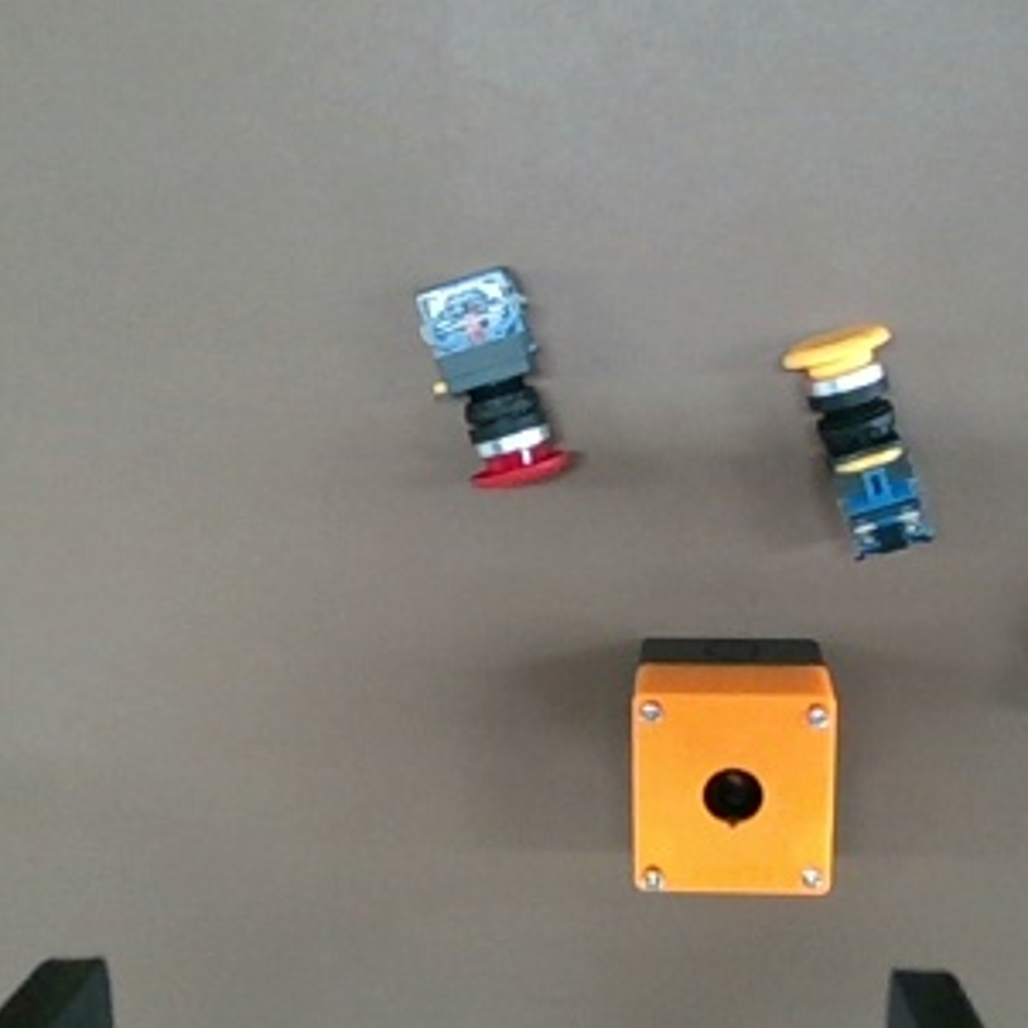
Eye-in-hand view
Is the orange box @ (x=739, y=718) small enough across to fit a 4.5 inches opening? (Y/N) Y
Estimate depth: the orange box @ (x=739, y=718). 471 millimetres
